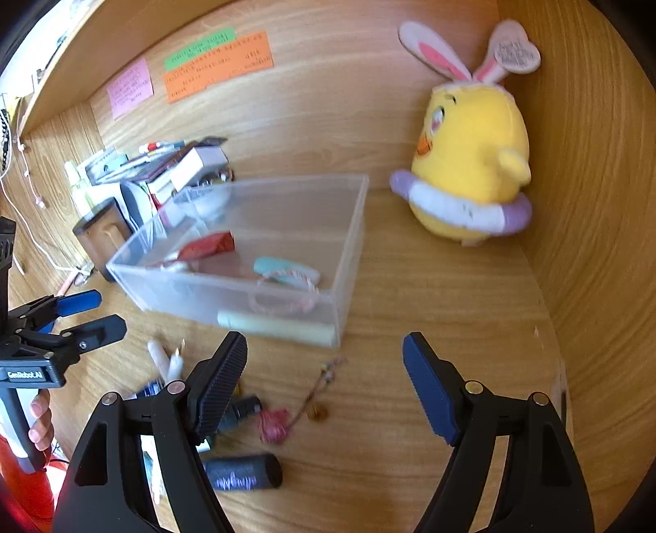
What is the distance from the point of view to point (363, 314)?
0.215 meters

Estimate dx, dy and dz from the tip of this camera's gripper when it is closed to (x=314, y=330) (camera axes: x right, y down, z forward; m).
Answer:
(-0.008, 0.006, 0.050)

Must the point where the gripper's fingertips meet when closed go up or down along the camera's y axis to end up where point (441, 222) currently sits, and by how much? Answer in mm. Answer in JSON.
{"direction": "up", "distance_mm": 83}

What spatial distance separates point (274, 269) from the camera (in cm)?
24.8

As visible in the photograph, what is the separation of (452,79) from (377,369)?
33.1cm

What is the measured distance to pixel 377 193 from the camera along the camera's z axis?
1.192ft

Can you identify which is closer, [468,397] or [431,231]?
[468,397]

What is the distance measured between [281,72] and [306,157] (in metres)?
0.142

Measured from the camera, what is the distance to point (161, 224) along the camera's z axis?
27.6cm

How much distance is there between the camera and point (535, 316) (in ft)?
0.568

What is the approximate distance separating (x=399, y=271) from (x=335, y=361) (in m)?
0.111

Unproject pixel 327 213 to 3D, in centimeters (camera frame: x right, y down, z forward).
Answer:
(0.5, -6.7, 28.7)

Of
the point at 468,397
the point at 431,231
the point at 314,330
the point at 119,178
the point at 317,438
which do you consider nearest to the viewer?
the point at 468,397

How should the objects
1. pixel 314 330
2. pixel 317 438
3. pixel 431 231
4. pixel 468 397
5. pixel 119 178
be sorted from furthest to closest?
pixel 119 178, pixel 431 231, pixel 314 330, pixel 317 438, pixel 468 397

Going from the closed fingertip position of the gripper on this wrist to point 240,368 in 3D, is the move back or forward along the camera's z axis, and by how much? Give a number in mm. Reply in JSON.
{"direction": "back", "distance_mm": 31}

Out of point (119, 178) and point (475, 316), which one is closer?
point (475, 316)

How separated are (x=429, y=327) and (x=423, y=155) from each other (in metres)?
0.164

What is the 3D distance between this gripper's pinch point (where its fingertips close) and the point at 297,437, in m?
0.081

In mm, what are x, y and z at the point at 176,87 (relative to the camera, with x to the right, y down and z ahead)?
(-250, -314, 289)

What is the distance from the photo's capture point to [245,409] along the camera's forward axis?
153 millimetres

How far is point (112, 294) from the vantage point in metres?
0.291

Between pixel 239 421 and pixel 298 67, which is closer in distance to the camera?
pixel 239 421

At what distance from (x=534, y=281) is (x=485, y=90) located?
19.8 centimetres

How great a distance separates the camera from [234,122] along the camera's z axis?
336 millimetres

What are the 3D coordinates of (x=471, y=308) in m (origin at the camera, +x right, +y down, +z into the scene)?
(0.132, 0.033, 0.197)

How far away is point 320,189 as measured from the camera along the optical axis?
0.266 m

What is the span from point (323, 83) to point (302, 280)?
0.875ft
